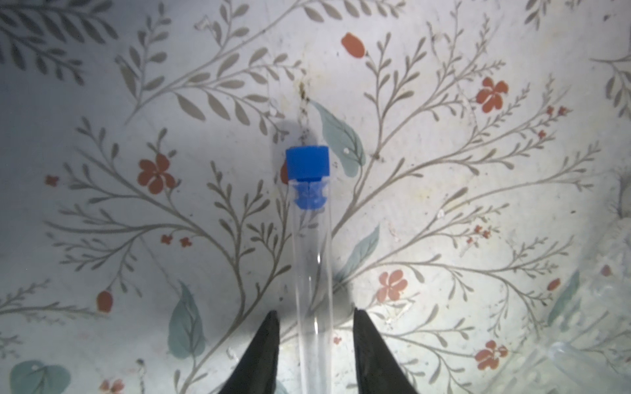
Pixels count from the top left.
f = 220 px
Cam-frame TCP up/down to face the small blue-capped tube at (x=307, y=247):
Up.
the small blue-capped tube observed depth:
9.3 centimeters.
